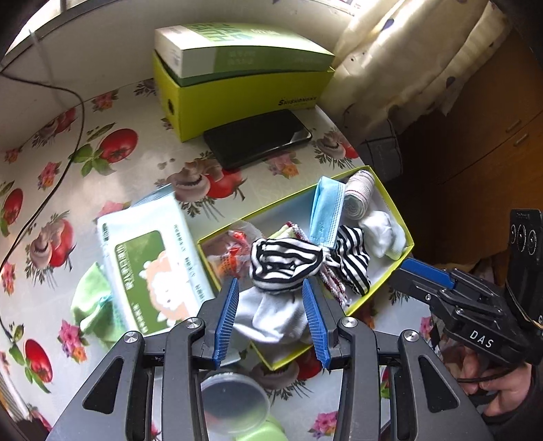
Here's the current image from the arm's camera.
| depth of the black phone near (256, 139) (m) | 0.296 |
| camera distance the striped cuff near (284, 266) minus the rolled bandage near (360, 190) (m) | -0.075 |
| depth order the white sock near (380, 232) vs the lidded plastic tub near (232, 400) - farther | white sock |
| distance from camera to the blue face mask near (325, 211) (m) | 0.239 |
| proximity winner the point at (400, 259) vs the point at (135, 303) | point at (135, 303) |
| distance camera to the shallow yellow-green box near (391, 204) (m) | 0.300 |
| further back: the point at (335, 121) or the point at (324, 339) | point at (335, 121) |
